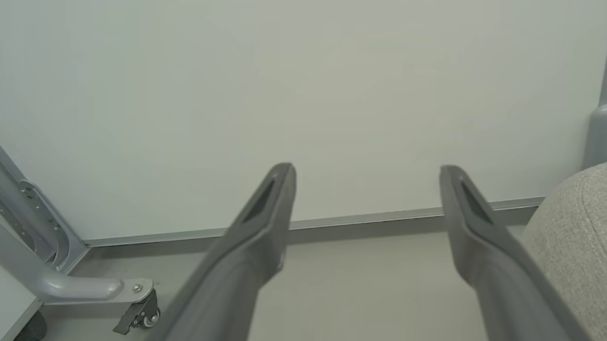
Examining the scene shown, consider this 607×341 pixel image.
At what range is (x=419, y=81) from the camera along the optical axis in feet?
1.526

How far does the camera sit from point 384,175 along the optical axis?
567mm

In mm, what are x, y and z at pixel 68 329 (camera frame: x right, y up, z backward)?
(-425, -290, -729)

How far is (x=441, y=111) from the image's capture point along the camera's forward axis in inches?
19.09

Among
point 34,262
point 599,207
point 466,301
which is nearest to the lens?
point 599,207

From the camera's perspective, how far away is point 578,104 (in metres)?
0.438

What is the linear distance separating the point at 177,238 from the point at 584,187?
0.690 metres

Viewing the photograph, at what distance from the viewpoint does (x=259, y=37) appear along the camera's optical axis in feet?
1.552

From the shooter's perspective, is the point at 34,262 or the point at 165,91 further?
the point at 34,262

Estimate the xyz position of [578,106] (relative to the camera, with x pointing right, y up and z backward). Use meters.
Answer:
(0.374, 0.086, -0.440)

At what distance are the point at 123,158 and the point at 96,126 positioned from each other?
65 mm

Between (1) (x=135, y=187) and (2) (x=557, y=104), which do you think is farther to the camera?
(1) (x=135, y=187)

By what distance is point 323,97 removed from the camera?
508 millimetres

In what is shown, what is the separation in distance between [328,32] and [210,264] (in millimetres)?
423

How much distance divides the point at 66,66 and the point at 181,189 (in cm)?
25.1

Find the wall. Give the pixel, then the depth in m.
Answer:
[326,28], 0.449 m

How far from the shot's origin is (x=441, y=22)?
0.416 meters

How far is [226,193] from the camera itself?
2.136 feet
